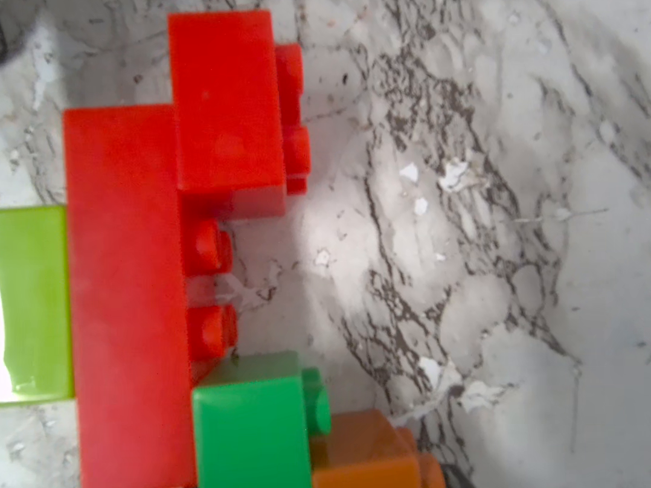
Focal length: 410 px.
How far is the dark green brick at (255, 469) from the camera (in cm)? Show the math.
Real span ≈ 1.9 cm
Edge pixels: (198, 474), (310, 466)
Span in pixels = √((310 − 198)² + (474 − 466)²) = 112 px
Depth = focal length × real span ÷ span in pixels = 410 × 1.9 ÷ 112 = 7.0 cm
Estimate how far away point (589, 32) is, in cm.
11.6
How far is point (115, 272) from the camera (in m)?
0.072
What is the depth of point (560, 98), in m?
0.114
